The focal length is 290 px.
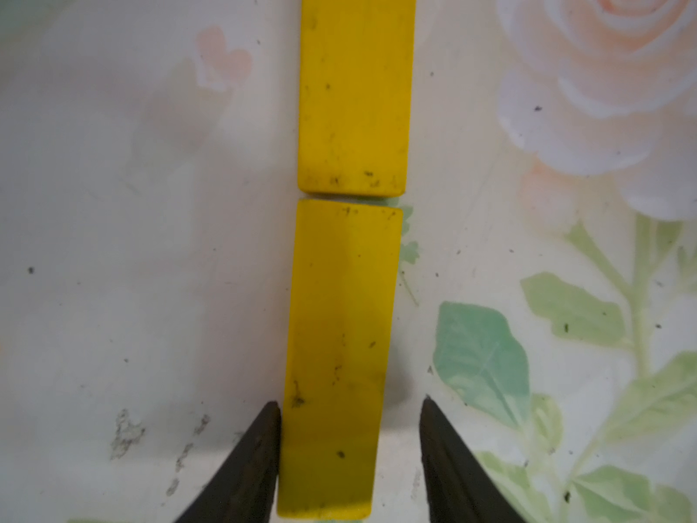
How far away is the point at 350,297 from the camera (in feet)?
0.275

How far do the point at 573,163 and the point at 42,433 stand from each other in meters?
0.191

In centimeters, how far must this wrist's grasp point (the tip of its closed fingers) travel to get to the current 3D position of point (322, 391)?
1.9

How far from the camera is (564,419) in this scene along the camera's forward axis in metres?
0.107

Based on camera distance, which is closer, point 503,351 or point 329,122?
point 329,122

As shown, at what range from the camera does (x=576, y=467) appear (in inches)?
4.35

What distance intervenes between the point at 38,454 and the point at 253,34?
5.58 inches

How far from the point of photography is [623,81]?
0.092 m

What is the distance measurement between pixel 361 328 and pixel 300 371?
21 mm

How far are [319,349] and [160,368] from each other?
0.177ft

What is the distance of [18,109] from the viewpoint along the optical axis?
0.085 meters

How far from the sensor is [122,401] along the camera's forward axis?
0.097 metres

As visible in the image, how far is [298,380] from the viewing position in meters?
0.086

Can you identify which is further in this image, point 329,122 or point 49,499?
point 49,499

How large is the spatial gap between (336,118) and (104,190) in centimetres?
7.2

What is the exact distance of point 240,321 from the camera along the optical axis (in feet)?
0.314

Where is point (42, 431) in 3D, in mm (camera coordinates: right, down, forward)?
(-98, 51, 97)

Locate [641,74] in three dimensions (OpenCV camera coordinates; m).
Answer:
(0.095, -0.057, 0.092)

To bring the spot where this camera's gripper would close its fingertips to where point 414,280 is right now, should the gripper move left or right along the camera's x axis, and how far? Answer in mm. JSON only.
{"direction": "right", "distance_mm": 20}

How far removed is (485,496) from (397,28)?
107 millimetres

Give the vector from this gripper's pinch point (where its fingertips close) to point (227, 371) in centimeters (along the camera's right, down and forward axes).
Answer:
(-4.1, -1.4, 0.1)

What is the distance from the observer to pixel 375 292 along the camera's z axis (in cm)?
8.4

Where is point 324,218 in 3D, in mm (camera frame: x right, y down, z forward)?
(-7, -11, 81)

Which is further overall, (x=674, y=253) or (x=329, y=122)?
(x=674, y=253)

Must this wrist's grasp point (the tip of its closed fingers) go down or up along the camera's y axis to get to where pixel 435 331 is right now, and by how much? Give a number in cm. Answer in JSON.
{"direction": "up", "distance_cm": 2.6}
